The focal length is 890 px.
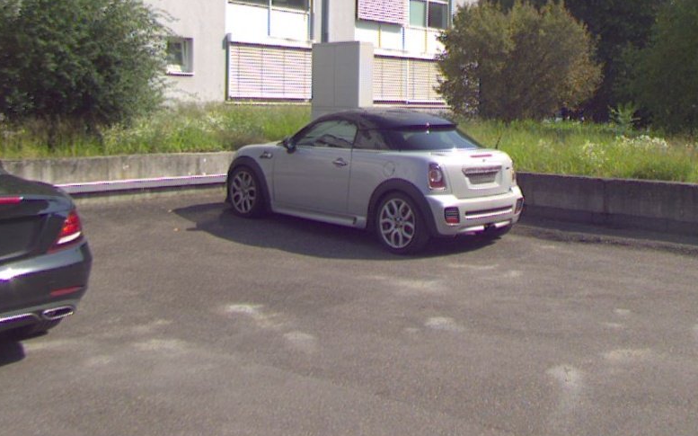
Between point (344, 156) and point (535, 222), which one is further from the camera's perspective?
point (535, 222)

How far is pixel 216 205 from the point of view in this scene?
36.2 feet

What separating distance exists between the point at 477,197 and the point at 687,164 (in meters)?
2.82

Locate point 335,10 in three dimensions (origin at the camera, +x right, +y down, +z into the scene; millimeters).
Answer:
(-329, -4980, 21962)

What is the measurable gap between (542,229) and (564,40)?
1135cm

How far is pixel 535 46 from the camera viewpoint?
810 inches

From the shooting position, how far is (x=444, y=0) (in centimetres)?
2587

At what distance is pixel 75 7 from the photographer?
10.7m

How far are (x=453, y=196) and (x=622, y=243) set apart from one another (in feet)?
6.15

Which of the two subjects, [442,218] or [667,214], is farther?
[667,214]

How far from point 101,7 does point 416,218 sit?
5363mm

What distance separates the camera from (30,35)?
10.6m

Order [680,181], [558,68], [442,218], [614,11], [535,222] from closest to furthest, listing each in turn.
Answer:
[442,218]
[680,181]
[535,222]
[558,68]
[614,11]

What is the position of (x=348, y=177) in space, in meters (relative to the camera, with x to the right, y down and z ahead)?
(0.00, -0.42, 9.42)

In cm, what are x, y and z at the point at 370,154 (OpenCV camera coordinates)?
(23, -63, 919)

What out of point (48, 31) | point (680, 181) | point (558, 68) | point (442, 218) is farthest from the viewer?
point (558, 68)

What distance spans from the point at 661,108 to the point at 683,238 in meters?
10.1

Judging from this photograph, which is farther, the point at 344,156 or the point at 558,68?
the point at 558,68

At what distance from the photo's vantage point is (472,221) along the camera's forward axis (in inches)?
351

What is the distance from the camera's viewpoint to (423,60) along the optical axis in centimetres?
2479

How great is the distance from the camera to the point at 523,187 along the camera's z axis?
378 inches

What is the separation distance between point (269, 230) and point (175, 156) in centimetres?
270

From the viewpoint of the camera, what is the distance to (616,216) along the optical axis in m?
9.90
